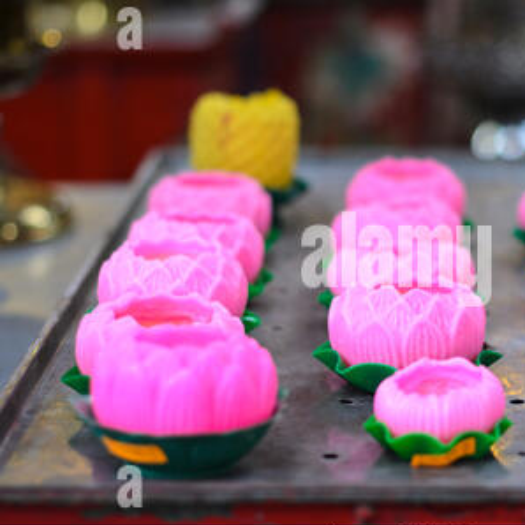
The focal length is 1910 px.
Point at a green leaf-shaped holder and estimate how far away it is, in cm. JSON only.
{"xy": [175, 448], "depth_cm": 96.0}
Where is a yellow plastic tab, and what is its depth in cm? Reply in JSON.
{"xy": [136, 451], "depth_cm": 96.6}
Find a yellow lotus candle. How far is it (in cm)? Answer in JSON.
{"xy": [247, 136], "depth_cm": 149.0}
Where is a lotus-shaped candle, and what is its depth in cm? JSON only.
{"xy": [182, 399], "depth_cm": 96.2}
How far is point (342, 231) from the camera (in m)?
1.307
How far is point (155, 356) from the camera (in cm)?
97.7
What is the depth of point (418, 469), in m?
0.983
